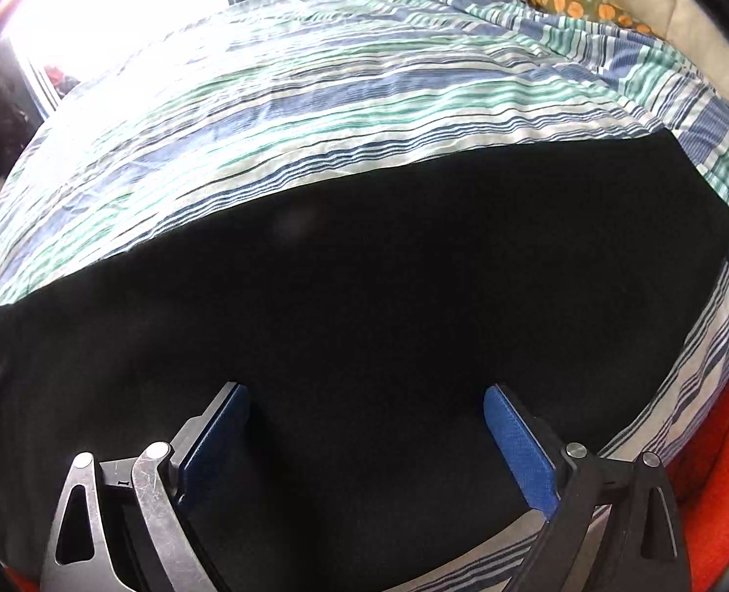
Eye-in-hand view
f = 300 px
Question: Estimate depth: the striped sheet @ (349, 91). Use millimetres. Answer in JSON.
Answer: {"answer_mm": 245}

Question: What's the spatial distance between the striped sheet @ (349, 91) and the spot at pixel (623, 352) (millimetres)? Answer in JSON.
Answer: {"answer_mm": 302}

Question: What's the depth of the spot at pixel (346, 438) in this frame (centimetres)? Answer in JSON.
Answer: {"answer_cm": 11.5}

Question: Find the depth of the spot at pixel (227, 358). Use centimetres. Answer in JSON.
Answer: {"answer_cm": 12.7}

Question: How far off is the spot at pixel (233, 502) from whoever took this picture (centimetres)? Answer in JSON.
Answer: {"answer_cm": 10.5}

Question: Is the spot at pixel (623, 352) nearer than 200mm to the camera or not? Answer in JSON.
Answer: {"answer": true}

